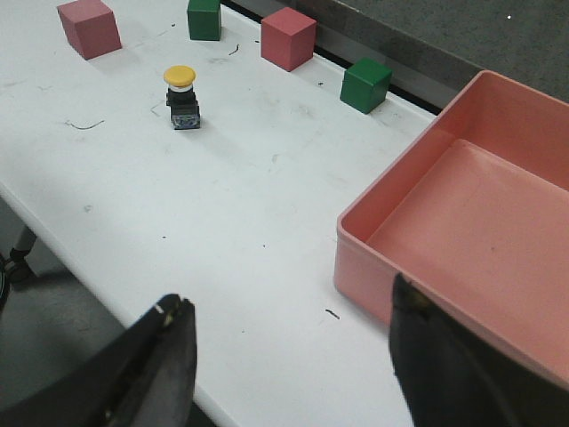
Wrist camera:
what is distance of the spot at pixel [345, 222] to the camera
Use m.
Roughly 0.383 m.
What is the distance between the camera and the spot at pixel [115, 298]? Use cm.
Roughly 42.3 cm.
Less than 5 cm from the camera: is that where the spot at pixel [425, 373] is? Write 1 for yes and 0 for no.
0
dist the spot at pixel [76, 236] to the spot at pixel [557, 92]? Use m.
Roughly 0.565 m.
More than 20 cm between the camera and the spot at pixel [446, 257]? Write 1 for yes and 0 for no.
1
